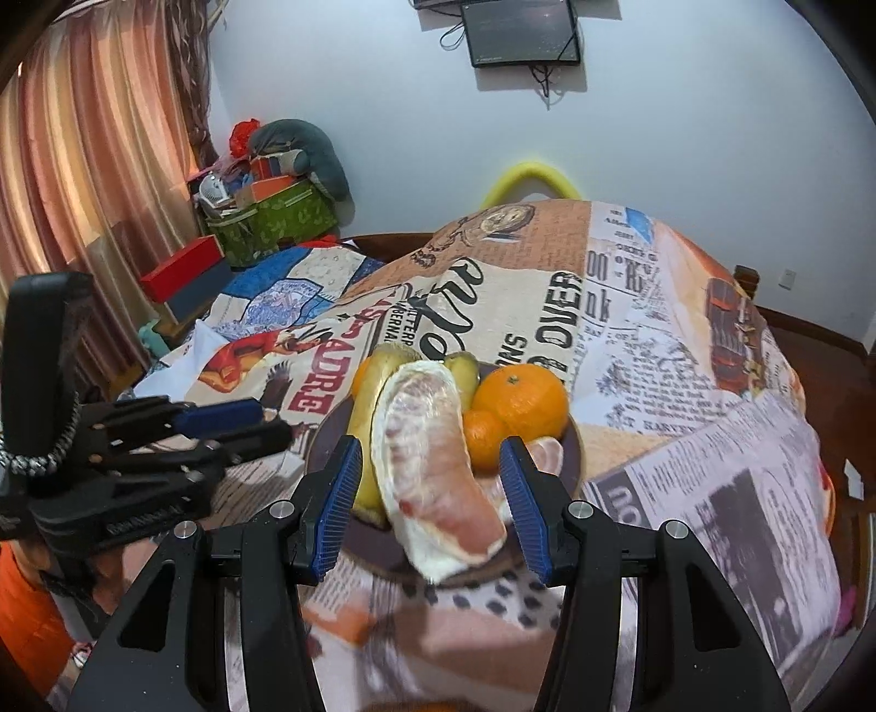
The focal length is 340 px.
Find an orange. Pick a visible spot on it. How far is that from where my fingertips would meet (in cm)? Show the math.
Where the fingertips would meet: pixel (431, 456), depth: about 12.9 cm
Orange: pixel (524, 394), depth: about 20.5 cm
Forward = object depth - fingertip depth = 20.5 - 12.9 = 7.6 cm
Right of the fingertips: about 5.9 cm
Down from the fingertips: about -1.7 cm
Total distance = sqrt(forward^2 + right^2 + down^2) = sqrt(7.6^2 + 5.9^2 + (-1.7)^2) = 9.8 cm
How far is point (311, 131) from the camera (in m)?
1.21
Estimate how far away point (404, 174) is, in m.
1.35
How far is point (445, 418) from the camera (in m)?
0.17
